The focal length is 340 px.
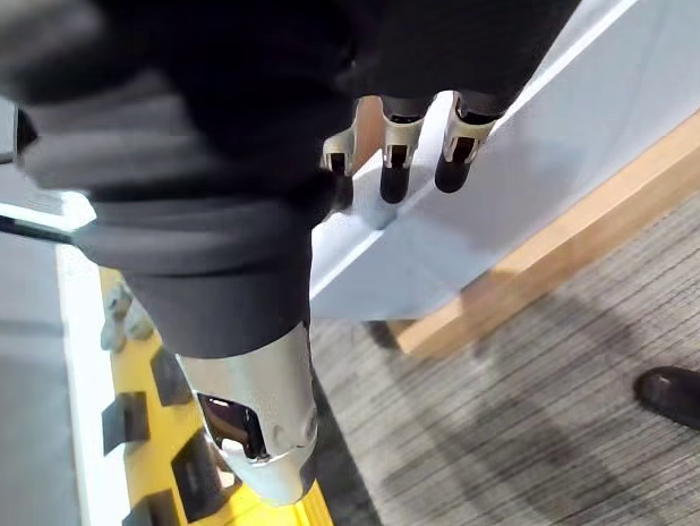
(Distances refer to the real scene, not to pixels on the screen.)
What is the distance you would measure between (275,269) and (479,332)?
0.563m

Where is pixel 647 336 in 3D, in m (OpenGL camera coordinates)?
(0.410, -0.101, -0.481)

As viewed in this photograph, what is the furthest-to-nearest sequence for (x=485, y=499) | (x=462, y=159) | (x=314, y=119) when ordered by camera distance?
(x=485, y=499)
(x=462, y=159)
(x=314, y=119)

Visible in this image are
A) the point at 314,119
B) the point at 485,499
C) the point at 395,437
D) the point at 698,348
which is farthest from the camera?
the point at 395,437

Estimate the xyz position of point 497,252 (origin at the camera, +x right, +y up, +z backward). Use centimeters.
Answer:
(15.7, 1.1, -37.2)

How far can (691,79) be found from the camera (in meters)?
0.262

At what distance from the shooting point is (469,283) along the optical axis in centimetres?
41.9

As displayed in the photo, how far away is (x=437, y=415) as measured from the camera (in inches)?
23.68

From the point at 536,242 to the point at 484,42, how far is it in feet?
1.267

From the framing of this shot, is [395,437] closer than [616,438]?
No

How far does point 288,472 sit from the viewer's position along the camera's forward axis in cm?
7.7

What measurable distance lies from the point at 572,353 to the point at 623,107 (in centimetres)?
40.2

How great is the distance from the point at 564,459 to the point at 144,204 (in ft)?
2.066

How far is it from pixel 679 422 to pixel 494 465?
0.246 m

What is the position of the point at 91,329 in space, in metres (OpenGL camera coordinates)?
(-0.705, -0.180, -0.917)

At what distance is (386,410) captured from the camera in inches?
25.83

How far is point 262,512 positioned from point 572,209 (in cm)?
55.6

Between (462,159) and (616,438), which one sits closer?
(462,159)

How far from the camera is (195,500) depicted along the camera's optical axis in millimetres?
538

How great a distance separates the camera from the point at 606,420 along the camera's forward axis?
0.480m

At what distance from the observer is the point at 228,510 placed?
0.497 m

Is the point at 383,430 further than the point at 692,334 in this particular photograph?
Yes

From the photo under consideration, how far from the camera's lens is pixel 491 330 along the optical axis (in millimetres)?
586
